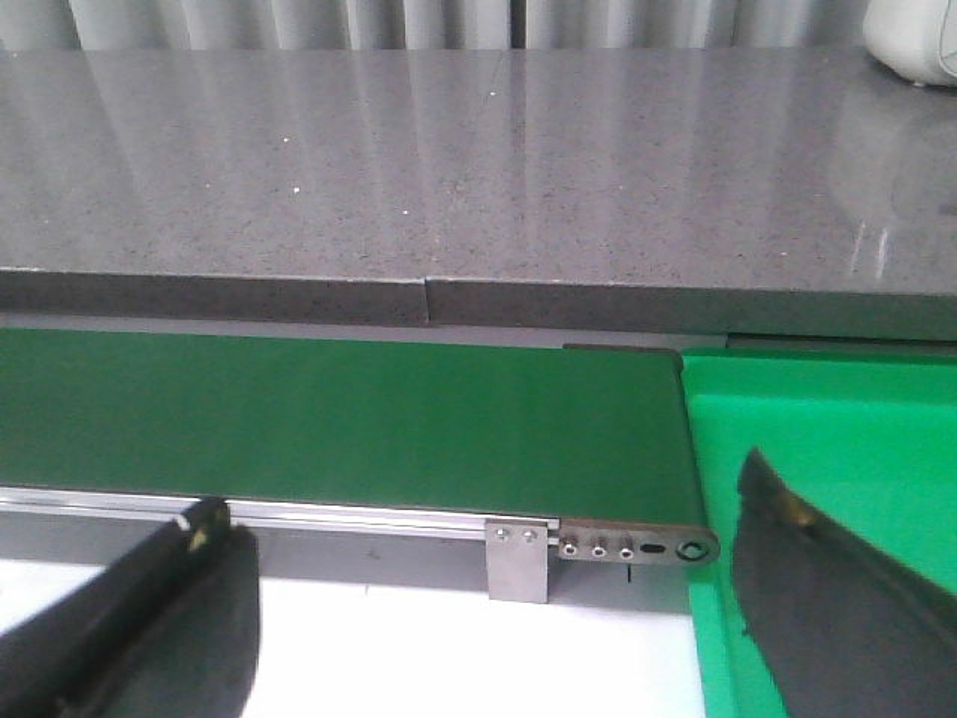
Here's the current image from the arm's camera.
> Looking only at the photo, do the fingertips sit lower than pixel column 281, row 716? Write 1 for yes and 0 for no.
0
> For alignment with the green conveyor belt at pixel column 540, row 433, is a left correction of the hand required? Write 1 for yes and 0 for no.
0
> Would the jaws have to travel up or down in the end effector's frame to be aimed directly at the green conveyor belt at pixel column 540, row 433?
down
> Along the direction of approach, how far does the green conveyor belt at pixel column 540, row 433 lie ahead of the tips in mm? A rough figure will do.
295 millimeters
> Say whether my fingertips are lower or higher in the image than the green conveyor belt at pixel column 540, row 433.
lower
